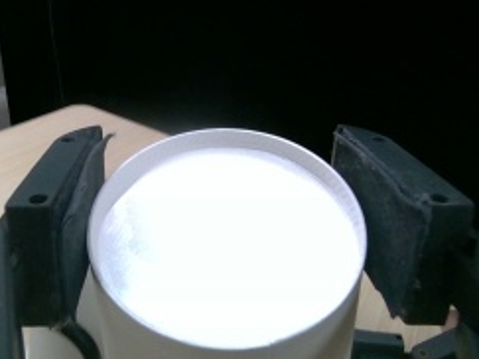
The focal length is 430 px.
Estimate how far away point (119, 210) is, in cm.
8.8
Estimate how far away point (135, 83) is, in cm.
138.2
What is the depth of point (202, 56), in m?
1.20
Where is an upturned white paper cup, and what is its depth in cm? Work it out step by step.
Location: (225, 239)
Edge pixels: (87, 247), (365, 247)
Apparent size = 365 − 87 = 278 px
Physical size ≈ 5.1 cm
Distance = focal length × physical size / apparent size = 430 × 5.1 / 278 = 7.9 cm
